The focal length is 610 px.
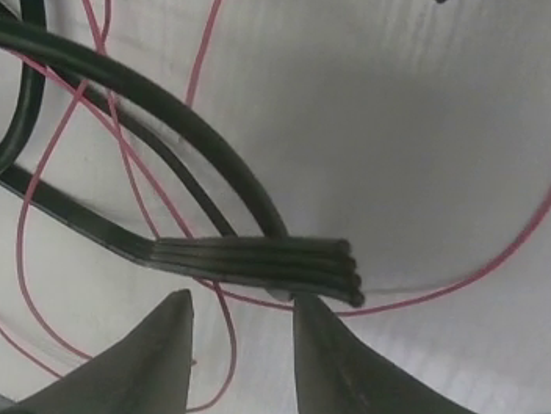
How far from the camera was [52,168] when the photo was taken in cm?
17.3

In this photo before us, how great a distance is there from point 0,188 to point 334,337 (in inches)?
4.81

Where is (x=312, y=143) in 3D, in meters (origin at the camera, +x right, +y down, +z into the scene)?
(0.008, -0.015, 0.146)

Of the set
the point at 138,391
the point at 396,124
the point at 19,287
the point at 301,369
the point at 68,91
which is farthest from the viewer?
the point at 19,287

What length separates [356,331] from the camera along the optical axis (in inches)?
6.27

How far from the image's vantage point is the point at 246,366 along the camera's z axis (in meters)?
0.175

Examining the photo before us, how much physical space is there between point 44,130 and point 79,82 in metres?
0.020

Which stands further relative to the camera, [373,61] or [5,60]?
[5,60]

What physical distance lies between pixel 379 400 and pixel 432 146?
0.070 metres

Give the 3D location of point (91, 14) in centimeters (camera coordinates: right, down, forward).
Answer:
(-4.6, -4.8, 15.2)

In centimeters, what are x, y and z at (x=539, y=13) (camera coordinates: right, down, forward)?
(5.1, -3.7, 12.2)

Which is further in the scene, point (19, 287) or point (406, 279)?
point (19, 287)

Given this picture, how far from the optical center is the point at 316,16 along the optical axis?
13.5 centimetres

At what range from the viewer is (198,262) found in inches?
5.49

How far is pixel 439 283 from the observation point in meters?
0.147

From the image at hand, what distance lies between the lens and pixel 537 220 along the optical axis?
13.5cm

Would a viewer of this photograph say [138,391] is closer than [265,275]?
Yes

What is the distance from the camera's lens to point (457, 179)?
0.451ft

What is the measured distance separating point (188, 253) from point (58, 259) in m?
0.064

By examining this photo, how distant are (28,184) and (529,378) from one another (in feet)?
0.475

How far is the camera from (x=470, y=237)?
141 millimetres

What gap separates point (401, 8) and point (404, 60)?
0.010 metres

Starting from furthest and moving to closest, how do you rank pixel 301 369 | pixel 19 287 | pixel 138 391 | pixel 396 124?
pixel 19 287
pixel 396 124
pixel 301 369
pixel 138 391
